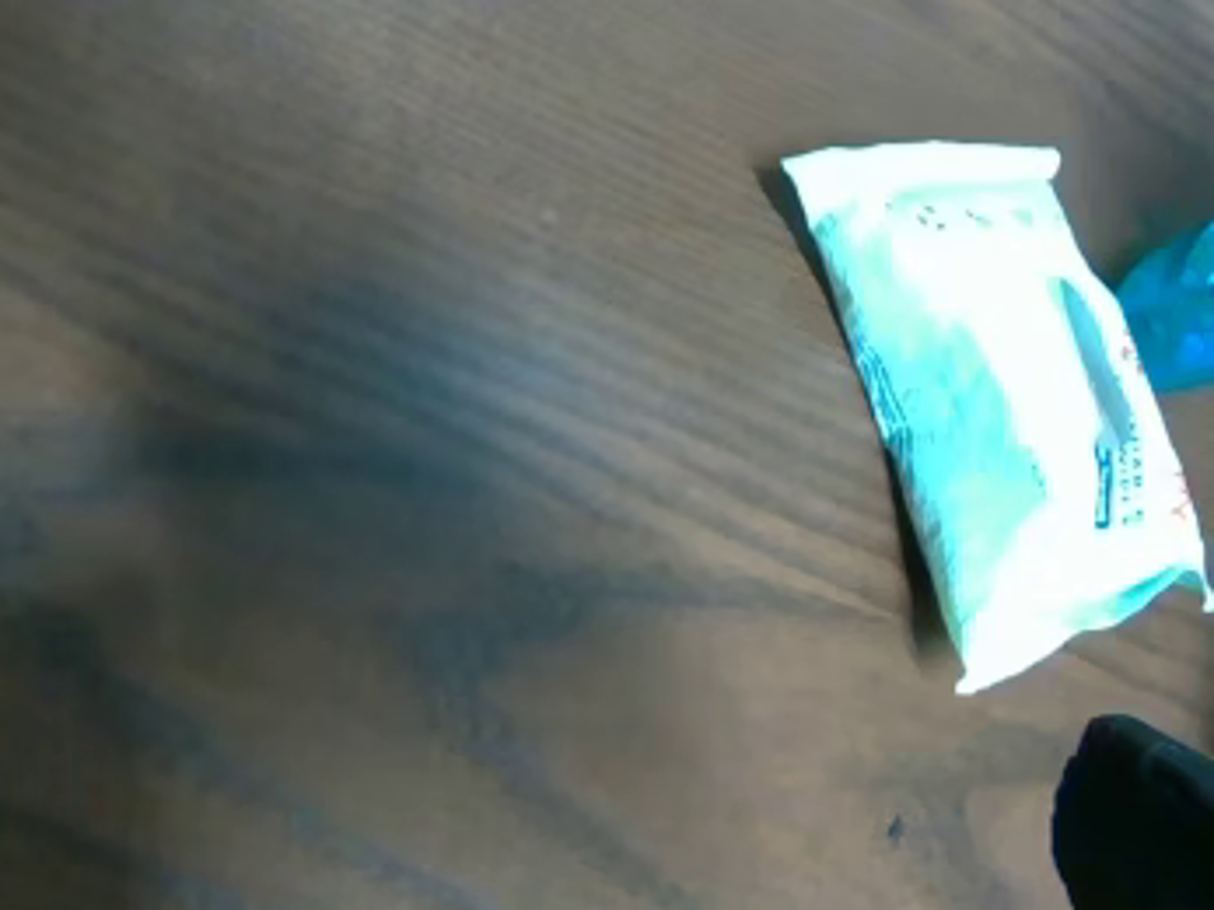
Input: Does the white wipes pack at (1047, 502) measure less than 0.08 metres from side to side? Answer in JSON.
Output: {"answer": true}
